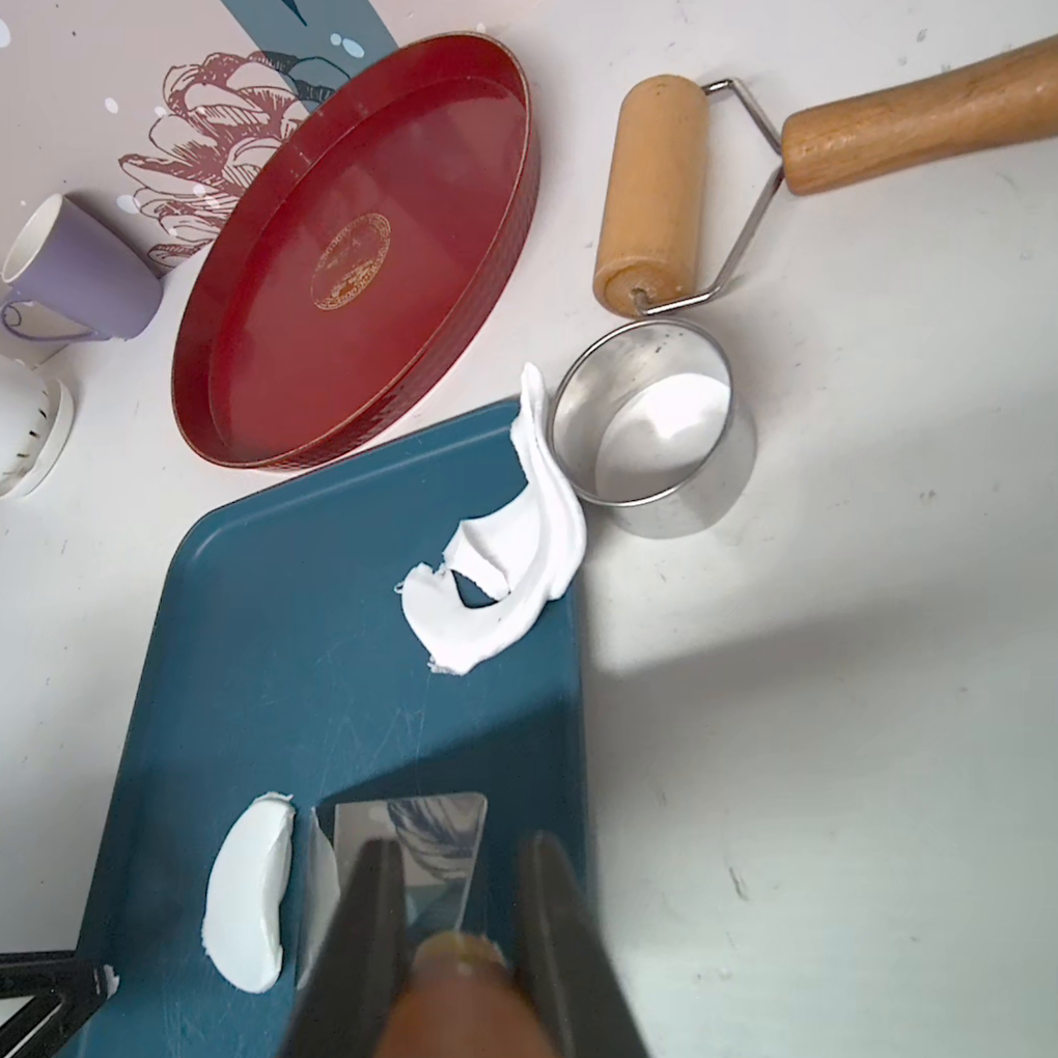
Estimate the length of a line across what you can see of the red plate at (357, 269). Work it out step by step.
Real span ≈ 29.8 cm
Opposite edges: (215, 462), (510, 56)
Span in the image = sqrt((510 - 215)^2 + (462 - 56)^2) = 502 px
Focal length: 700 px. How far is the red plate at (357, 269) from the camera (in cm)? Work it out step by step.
Depth = focal length * real span / span in the image = 700 * 29.8 / 502 = 41.6 cm
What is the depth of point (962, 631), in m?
0.20
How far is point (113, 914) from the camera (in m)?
0.34
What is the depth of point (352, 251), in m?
0.47
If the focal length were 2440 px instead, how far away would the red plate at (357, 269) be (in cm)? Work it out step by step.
Depth = focal length * real span / span in the image = 2440 * 29.8 / 502 = 144.8 cm
